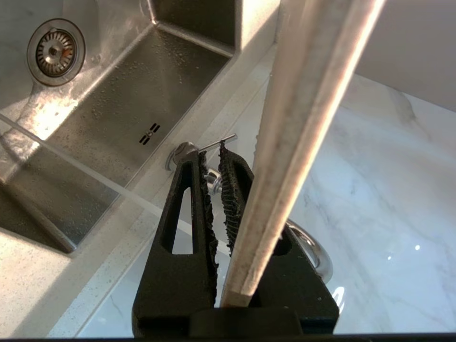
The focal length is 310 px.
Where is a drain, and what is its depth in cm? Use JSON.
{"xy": [55, 48], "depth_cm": 52.8}
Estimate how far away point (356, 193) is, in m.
0.58
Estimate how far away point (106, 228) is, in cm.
52.7
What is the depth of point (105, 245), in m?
0.55
